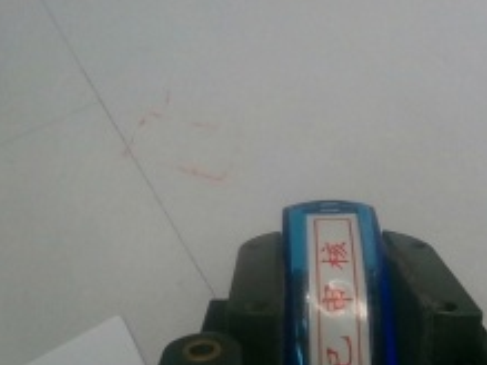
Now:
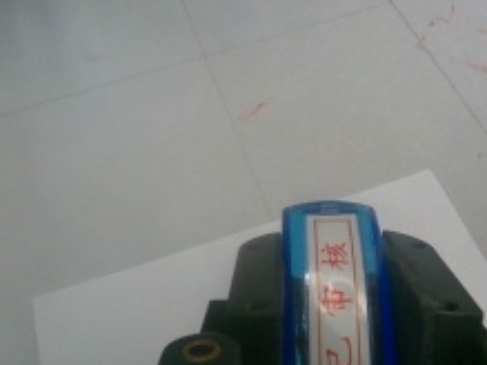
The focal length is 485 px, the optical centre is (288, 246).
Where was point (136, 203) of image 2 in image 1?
out of view
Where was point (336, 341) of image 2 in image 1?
moved
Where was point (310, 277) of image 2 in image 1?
moved
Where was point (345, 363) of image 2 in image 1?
moved
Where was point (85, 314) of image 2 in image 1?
out of view
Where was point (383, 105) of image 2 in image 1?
[76, 236]
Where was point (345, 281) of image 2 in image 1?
moved
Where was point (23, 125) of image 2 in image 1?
out of view
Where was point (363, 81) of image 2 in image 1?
[57, 207]
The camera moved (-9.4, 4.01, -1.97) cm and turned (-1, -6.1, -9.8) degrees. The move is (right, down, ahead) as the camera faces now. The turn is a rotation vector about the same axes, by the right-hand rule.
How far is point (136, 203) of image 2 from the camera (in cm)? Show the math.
Same point in image 1: out of view, so can't triangulate
Estimated depth ≈ 18.3 cm
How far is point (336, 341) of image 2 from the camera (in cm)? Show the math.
Same point in image 1: it moved, so can't triangulate
Estimated depth ≈ 8.2 cm
